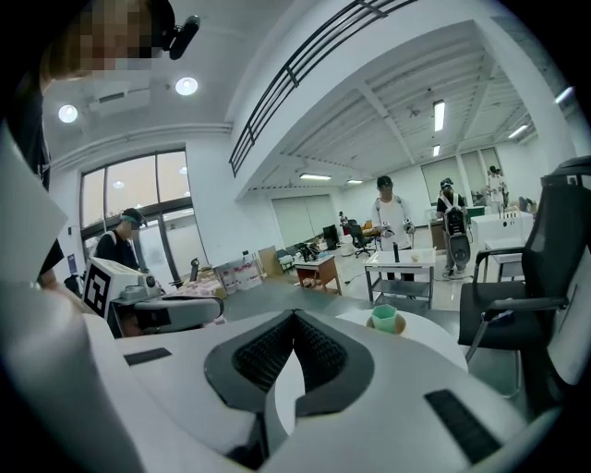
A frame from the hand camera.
In this picture, how far from the camera is point column 192, row 254?
1. 1.52 m 2. 3.21 m
2

Depth estimate for point column 315, row 177, please.
1. 5.90 m 2. 2.15 m 3. 9.77 m 4. 3.56 m
4

Tell me how much more distant point column 312, row 205 is than point column 186, row 248.
1. 10.57 m 2. 2.45 m 3. 5.09 m
2

How distant is point column 186, row 248 from point column 315, row 177?
1. 3.92 m 2. 6.21 m 3. 2.47 m 4. 1.56 m
1

In this picture, how far from the camera is point column 241, row 268?
1. 6.67 m 2. 3.16 m
2

Checking: how far is point column 205, row 199 from my camera right now?
1. 3.30 m 2. 5.19 m
1

Give me the range from the camera to point column 319, row 187.
1. 2.00 m 2. 5.79 m 3. 9.85 m 4. 3.40 m
2

